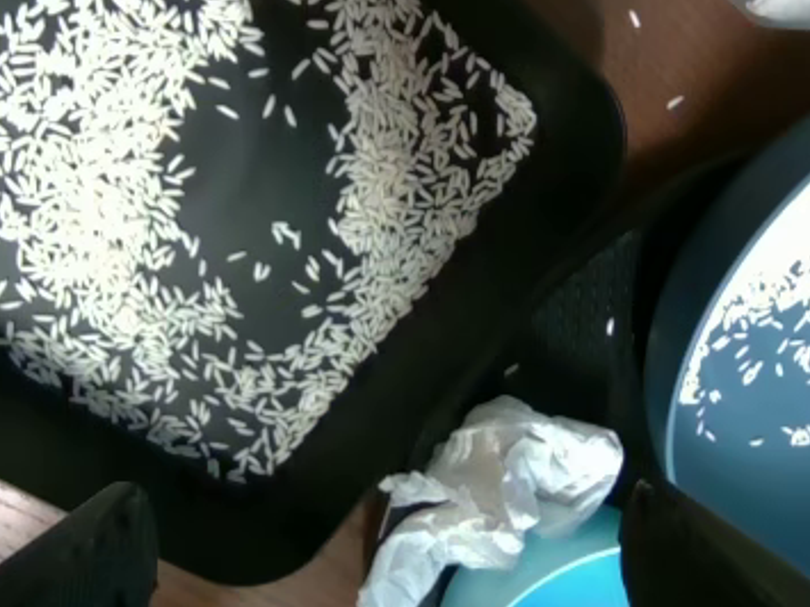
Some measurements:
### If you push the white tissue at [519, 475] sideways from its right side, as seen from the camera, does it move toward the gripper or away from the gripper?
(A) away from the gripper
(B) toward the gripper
B

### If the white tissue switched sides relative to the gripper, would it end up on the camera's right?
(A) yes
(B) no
B

